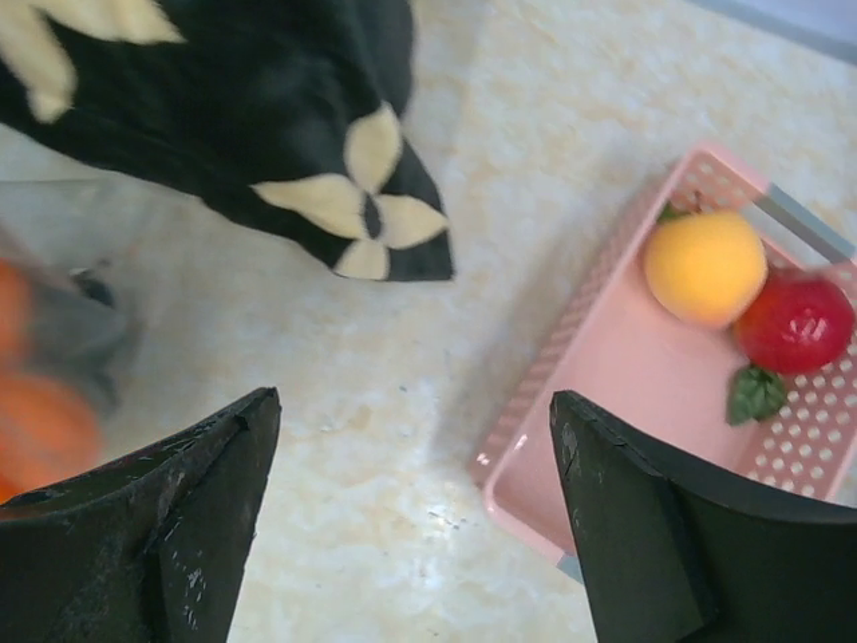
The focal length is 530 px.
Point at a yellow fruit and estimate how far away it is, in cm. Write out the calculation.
Pixel: (703, 260)
Edge pixels: (697, 213), (714, 328)
Span in the image = √((714 - 697)² + (328 - 213)²) = 116 px
Real span ≈ 8.7 cm
Depth = focal length · real span / span in the image = 530 · 8.7 / 116 = 39.8 cm
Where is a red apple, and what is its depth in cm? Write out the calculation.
Pixel: (796, 328)
Edge pixels: (768, 368), (829, 280)
Span in the image = √((829 - 768)² + (368 - 280)²) = 107 px
Real span ≈ 7.5 cm
Depth = focal length · real span / span in the image = 530 · 7.5 / 107 = 37.1 cm
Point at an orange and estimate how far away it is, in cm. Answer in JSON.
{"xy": [48, 425], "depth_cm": 22.5}
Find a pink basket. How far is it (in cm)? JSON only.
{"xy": [659, 371], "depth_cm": 42.3}
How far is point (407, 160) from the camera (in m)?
0.36
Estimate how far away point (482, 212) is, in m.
0.41
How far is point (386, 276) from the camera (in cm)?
36.4
